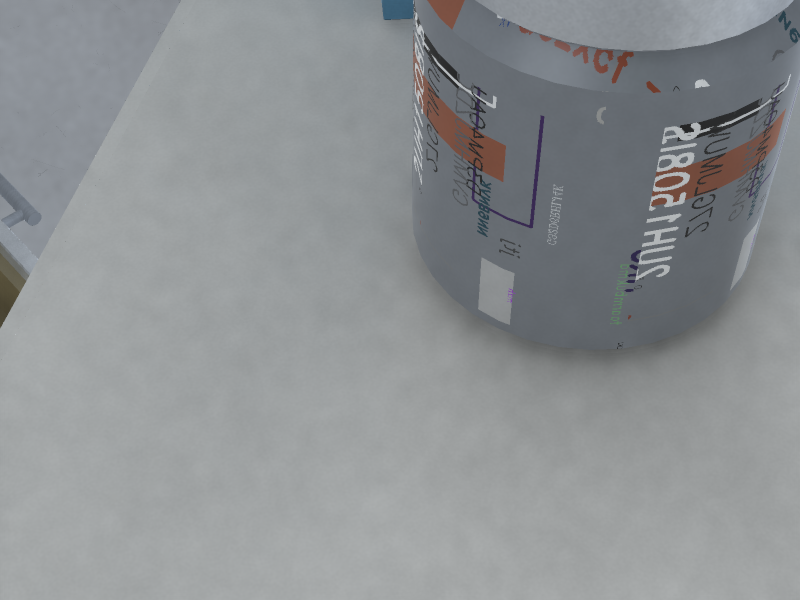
In three-dimensional space, how far apart are the spot at pixel x=39, y=217 and the spot at pixel x=710, y=160?
[a] 1.218 m
[b] 0.512 m
[c] 0.790 m
[d] 0.332 m
Answer: c
What is the distance between the camera and the spot at pixel x=344, y=75?
[a] 0.253 m
[b] 0.372 m
Answer: b
How far is the spot at pixel x=470, y=320 from where the picture was taken?
[a] 0.092 m
[b] 0.049 m
[c] 0.171 m
[d] 0.318 m
Answer: d
depth of the spot at pixel x=448, y=221
[a] 0.183 m
[b] 0.298 m
Answer: b
distance from the spot at pixel x=11, y=292 to the spot at pixel x=344, y=75?
[a] 3.293 m
[b] 0.615 m
[c] 1.076 m
[d] 1.883 m
Answer: b
What depth would a depth sensor at the camera report for the spot at pixel x=710, y=160?
[a] 0.266 m
[b] 0.555 m
[c] 0.385 m
Answer: a
Need depth of the spot at pixel x=39, y=217 from the camera.
[a] 0.992 m
[b] 0.651 m
Answer: a
What depth does the camera see the spot at pixel x=11, y=292 at?
[a] 0.935 m
[b] 0.533 m
[c] 0.304 m
[d] 0.174 m
Answer: a
